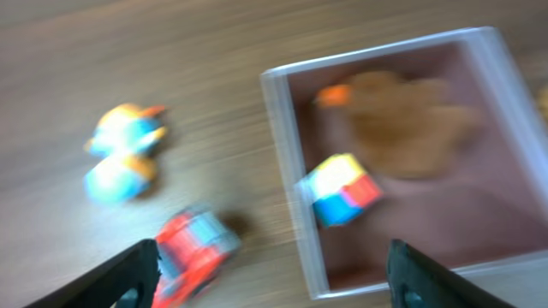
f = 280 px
What about the box located at <468, 216>, within 0.5 m of the jaw tips?
[A] No
[B] Yes
[B]
